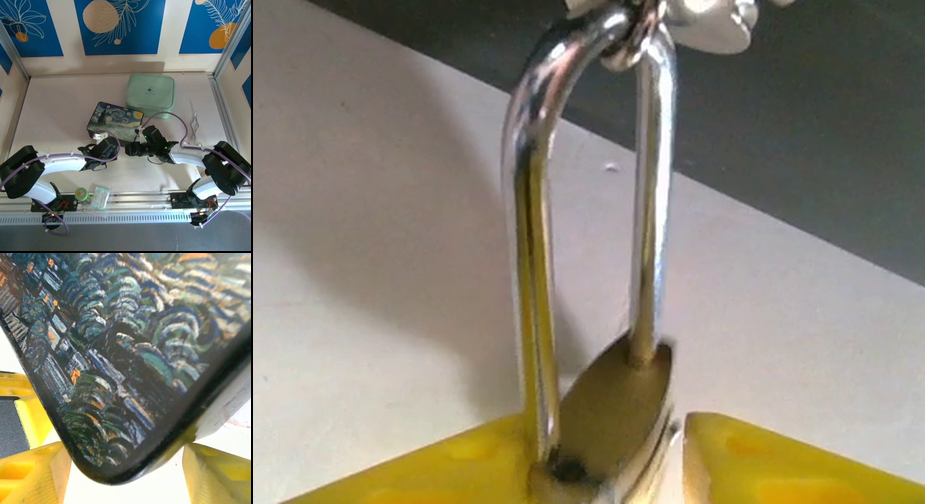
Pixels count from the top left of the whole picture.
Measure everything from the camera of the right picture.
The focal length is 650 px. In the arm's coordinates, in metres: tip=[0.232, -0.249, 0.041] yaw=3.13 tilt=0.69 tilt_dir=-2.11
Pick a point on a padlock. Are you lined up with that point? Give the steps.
Padlock: at (610, 463)
Where the gripper would land if lowered vertically: (614, 443)
Gap right in the image ≈ -0.005 m
Gap up in the image ≈ 0.001 m
Image right, in the arm's axes = (cos(yaw), sin(yaw)) = (cos(3.13), sin(3.13)) = (-1.000, 0.012)
Image up, in the arm's axes = (-sin(yaw), cos(yaw)) = (-0.012, -1.000)
Move = gap right × image right + gap up × image up = -0.005 × (-1.000, 0.012) + 0.001 × (-0.012, -1.000) = (0.005, -0.001) m
New position = tip + move = (0.232, -0.249) + (0.005, -0.001) = (0.237, -0.250) m
Distance to move = √(0.005² + (-0.001)²) = 0.005 m
Lined up (within 0.02 m)? 0.005 < 0.02, so yes
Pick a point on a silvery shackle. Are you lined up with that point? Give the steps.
Silvery shackle: at (544, 225)
Where the gripper would land if lowered vertically: (614, 443)
Gap right in the image ≈ -0.018 m
Gap up in the image ≈ 0.029 m
Image right, in the arm's axes = (cos(yaw), sin(yaw)) = (cos(3.13), sin(3.13)) = (-1.000, 0.012)
Image up, in the arm's axes = (-sin(yaw), cos(yaw)) = (-0.012, -1.000)
Move = gap right × image right + gap up × image up = -0.018 × (-1.000, 0.012) + 0.029 × (-0.012, -1.000) = (0.018, -0.029) m
New position = tip + move = (0.232, -0.249) + (0.018, -0.029) = (0.250, -0.278) m
Distance to move = √(0.018² + (-0.029)²) = 0.034 m
Lined up (within 0.02 m)? 0.034 ≥ 0.02, so no
